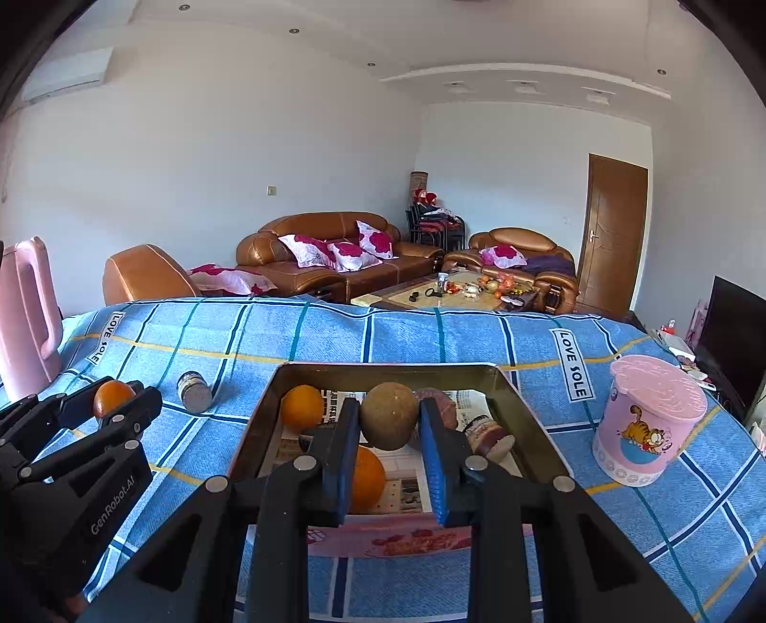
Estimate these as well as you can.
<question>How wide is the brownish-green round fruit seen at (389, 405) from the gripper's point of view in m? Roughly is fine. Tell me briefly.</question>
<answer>I'd put it at 0.02 metres.</answer>
